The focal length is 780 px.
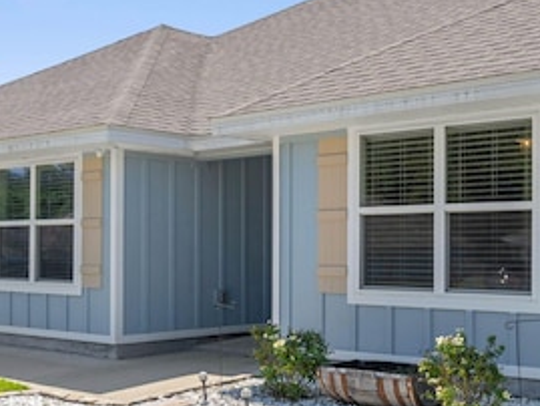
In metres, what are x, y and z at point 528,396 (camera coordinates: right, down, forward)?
(2.16, 1.61, 6.32)

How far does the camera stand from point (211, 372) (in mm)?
8307

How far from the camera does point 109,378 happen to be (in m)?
8.04

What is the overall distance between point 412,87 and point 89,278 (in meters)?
4.94

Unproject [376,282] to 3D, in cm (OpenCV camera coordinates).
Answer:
(101, 75, 726)

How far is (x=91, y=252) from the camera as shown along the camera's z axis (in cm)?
957

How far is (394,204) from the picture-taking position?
708cm

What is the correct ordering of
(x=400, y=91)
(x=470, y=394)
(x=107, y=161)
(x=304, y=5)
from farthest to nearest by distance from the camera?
(x=304, y=5), (x=107, y=161), (x=400, y=91), (x=470, y=394)

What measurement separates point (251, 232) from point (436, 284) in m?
4.35

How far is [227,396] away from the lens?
23.0 feet

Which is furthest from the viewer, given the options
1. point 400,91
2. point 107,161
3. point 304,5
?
point 304,5

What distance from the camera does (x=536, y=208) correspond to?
620cm

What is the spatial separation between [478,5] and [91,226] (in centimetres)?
532

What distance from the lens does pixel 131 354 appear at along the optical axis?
9407mm

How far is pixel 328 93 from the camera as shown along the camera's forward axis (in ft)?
23.6

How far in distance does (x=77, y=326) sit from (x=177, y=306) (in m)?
1.24

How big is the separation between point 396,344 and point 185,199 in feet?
12.9

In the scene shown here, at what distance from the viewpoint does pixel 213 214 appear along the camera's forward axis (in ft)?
34.0

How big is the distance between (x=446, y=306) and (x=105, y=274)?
4.42 metres

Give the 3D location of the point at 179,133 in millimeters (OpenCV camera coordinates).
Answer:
(-1079, -834, 9521)

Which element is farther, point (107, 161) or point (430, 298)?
point (107, 161)

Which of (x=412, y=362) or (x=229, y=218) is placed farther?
(x=229, y=218)

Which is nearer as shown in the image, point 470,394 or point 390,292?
point 470,394
